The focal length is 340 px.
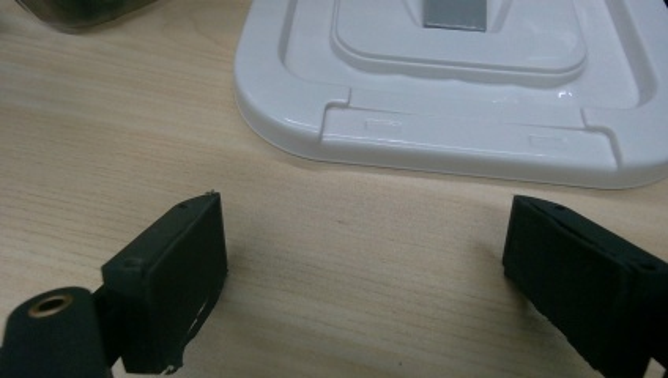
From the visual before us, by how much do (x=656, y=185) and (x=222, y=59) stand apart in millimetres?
167

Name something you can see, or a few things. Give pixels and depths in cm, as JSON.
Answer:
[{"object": "white lid", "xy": [473, 118], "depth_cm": 11.4}]

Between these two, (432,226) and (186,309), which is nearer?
(186,309)

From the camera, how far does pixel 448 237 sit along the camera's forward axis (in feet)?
0.348

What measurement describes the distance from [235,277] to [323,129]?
2.08 inches

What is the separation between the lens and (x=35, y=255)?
4.05 inches

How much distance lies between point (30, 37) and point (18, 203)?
88 millimetres

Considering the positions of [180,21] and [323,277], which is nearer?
[323,277]

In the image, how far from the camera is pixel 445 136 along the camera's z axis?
110 millimetres

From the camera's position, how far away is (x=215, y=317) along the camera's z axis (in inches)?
3.70

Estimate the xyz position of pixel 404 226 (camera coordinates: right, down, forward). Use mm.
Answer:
(23, 11, 108)

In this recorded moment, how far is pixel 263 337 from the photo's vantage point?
9.2 cm

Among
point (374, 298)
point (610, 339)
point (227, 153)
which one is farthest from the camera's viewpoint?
point (227, 153)

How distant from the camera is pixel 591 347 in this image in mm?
63

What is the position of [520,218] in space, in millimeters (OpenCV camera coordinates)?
(45, 7, 81)

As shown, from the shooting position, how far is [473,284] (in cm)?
9.9

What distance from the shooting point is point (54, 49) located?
147 millimetres
